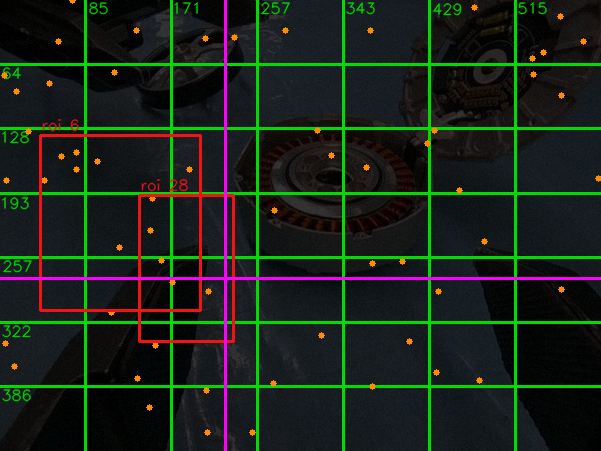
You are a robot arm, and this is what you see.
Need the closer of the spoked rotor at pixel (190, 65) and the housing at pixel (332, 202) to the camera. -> housing
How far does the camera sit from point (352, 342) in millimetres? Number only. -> 152
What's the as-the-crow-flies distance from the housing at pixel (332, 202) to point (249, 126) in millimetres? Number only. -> 124
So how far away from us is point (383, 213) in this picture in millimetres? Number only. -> 159
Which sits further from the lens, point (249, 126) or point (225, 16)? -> point (249, 126)
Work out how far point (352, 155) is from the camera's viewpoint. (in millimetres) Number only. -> 187
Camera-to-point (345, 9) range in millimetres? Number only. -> 440
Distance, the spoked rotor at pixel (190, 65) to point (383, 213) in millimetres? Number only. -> 194
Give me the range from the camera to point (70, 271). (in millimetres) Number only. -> 175
